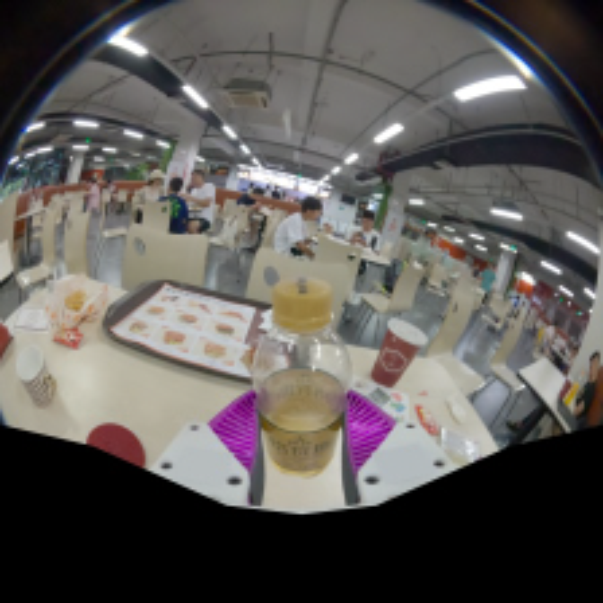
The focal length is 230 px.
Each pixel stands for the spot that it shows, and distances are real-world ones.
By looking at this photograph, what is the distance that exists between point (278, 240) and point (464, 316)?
6.275ft

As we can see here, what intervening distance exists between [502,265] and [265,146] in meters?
8.15

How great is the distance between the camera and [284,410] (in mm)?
99

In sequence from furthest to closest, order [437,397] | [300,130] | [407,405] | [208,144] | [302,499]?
1. [208,144]
2. [300,130]
3. [437,397]
4. [407,405]
5. [302,499]

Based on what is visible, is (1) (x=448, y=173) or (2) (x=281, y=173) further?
(2) (x=281, y=173)

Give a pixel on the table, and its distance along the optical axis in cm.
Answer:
(179, 399), 28.3 cm

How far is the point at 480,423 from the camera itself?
1.181 ft

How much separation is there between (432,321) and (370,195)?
5.45m

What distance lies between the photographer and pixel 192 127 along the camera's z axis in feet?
16.05

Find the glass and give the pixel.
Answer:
(302,410)

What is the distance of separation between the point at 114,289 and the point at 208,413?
1.487 feet

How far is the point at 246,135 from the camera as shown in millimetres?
5701

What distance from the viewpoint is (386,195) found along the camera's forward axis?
20.054 ft

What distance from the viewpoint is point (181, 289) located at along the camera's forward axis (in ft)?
1.90

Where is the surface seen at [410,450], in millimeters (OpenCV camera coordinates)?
(43, 60, 71)

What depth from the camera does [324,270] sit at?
0.82m

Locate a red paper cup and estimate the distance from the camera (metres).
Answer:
(399, 351), 0.410 metres

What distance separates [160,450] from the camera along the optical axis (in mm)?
196

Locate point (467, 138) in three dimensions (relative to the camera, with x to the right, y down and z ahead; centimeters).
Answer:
(253.3, -249.4, 219.9)

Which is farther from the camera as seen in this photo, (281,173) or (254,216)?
(281,173)
